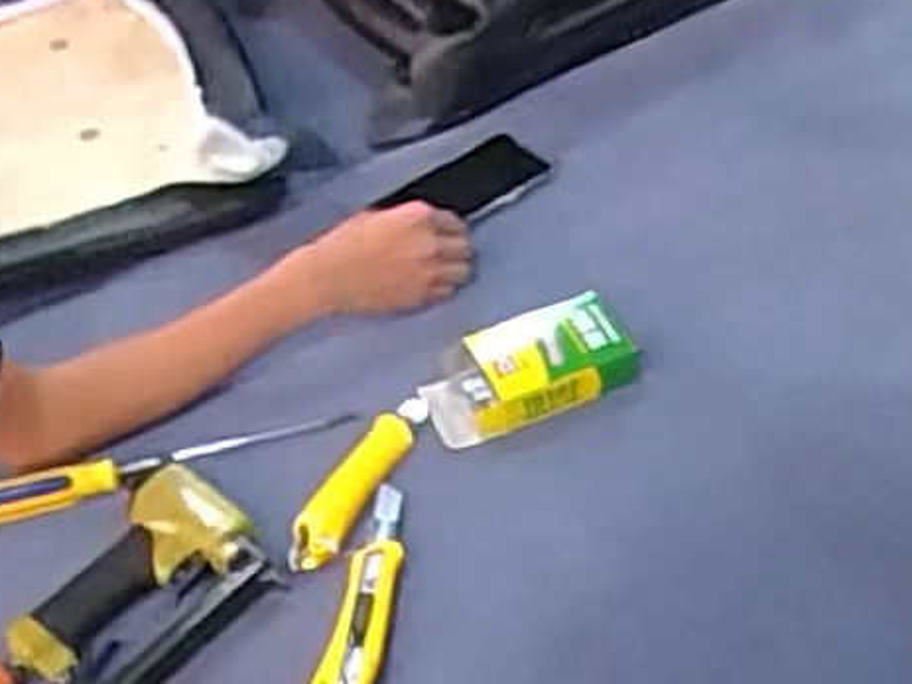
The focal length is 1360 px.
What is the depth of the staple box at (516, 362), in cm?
105.3
